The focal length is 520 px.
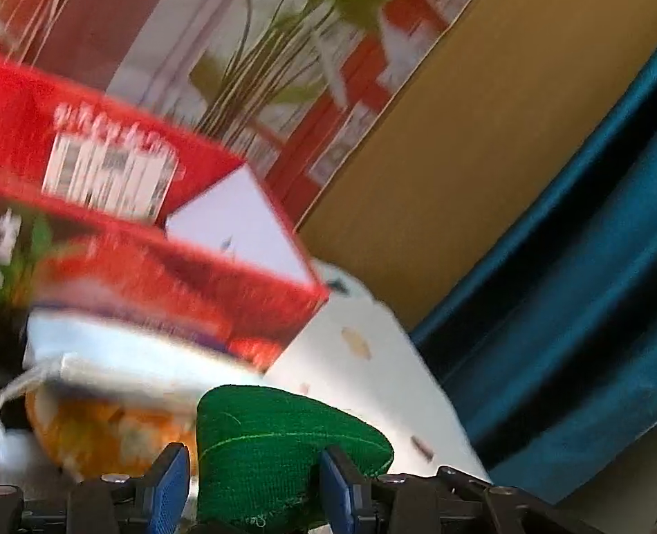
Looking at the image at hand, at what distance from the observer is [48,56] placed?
0.555 meters

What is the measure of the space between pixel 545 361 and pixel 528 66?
0.476 meters

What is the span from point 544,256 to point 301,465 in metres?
0.773

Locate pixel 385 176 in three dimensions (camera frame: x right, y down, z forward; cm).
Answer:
(9.8, -15.3, 86.1)

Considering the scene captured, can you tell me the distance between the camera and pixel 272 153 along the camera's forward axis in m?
0.791

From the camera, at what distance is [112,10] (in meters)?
0.558

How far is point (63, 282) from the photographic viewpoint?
28.2 centimetres

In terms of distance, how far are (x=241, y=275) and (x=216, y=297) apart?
0.023 metres

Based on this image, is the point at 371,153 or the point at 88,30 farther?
the point at 371,153

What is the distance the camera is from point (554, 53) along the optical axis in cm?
75.8

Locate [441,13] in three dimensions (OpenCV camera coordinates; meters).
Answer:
(0.192, -0.409, 0.747)

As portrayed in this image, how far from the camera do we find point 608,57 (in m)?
0.745

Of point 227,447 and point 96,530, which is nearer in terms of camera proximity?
point 96,530

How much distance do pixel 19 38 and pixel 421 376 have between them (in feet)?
2.294

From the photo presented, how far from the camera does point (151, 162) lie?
492mm

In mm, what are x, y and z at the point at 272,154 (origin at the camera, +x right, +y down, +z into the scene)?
(-84, -177, 791)

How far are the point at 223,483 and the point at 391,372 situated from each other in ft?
1.714

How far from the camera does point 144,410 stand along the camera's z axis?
0.757ft

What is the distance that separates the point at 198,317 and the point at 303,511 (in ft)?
0.710

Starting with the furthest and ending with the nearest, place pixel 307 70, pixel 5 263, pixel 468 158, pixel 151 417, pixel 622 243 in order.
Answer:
pixel 468 158, pixel 307 70, pixel 622 243, pixel 5 263, pixel 151 417

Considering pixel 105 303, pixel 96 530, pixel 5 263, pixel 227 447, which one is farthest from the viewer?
pixel 105 303

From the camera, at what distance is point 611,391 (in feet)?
1.877
